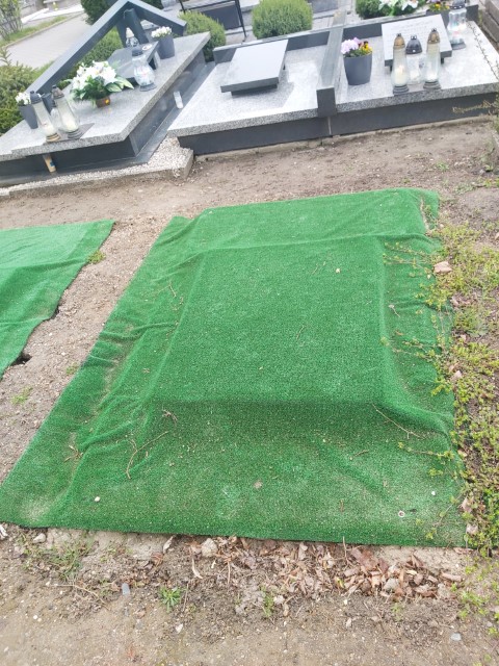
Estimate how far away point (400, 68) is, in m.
3.25
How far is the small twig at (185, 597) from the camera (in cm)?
137.0
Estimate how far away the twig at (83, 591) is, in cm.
145.3
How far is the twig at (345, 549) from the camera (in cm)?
137.5
